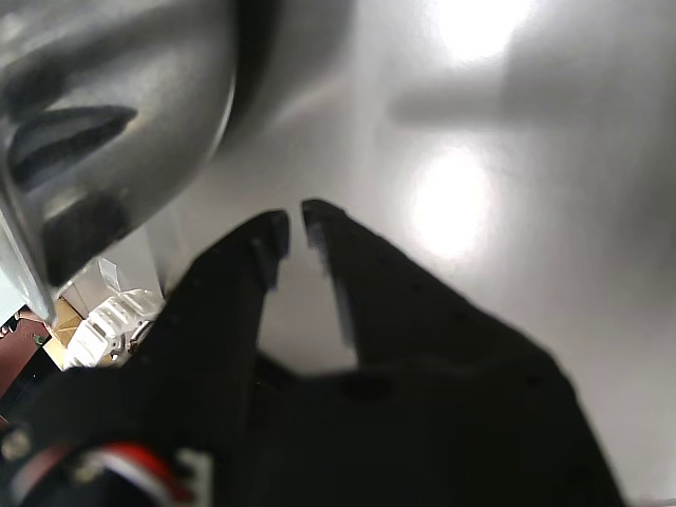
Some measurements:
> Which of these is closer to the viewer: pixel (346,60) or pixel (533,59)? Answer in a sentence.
Pixel (533,59) is the nearer one.
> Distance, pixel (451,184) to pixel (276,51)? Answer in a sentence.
I get 2.9 inches.
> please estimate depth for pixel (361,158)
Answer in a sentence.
I'd say 6.0 inches.
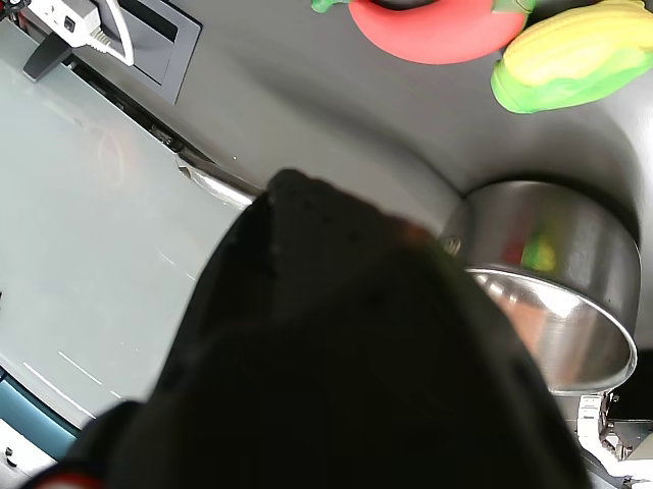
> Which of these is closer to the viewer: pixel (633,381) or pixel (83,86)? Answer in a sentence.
Pixel (633,381) is the nearer one.
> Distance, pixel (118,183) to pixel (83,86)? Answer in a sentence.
I get 5.9 inches.
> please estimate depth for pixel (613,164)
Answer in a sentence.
I'd say 9.6 inches.
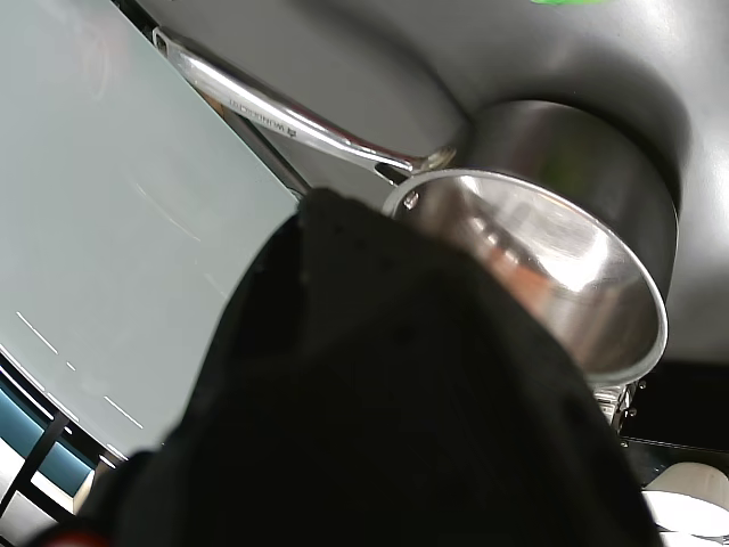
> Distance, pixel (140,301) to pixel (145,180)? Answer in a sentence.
I get 5.3 inches.
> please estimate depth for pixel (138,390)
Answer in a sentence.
I'd say 19.9 inches.
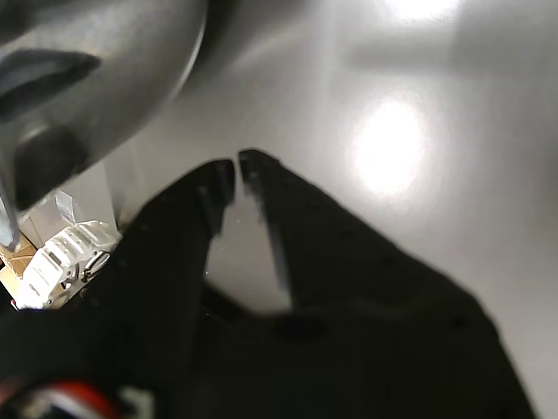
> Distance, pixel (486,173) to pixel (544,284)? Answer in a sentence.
I get 2.1 inches.
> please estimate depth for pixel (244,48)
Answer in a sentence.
I'd say 6.1 inches.
